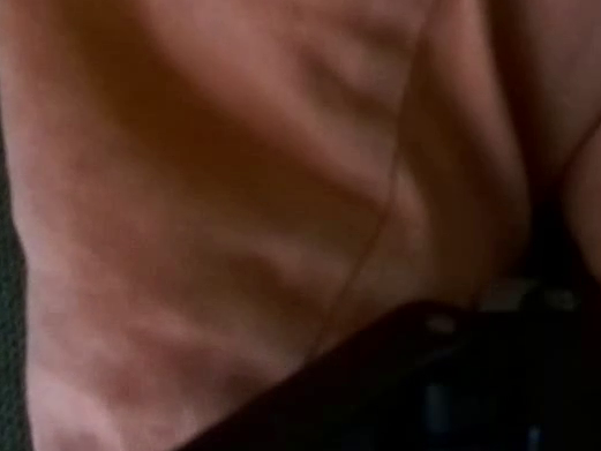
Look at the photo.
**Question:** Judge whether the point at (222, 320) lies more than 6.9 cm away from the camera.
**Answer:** Yes

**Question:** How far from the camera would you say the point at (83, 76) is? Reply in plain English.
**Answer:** The camera sees the point at (83, 76) at a depth of 15.8 cm.

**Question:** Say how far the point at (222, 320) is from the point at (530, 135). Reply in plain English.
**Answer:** The distance of the point at (222, 320) from the point at (530, 135) is about 6.4 cm.

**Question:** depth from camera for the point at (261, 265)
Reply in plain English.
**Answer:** The point at (261, 265) lies at roughly 15.0 cm from the camera.

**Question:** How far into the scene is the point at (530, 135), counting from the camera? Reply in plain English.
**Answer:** By my estimate, the point at (530, 135) is 14.8 cm from the camera.

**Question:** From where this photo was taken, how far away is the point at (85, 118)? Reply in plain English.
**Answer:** The camera is separated from the point at (85, 118) by 15.8 cm.

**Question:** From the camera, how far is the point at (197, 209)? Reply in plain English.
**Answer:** Seen from the camera, the point at (197, 209) lies at a depth of 15.3 cm.

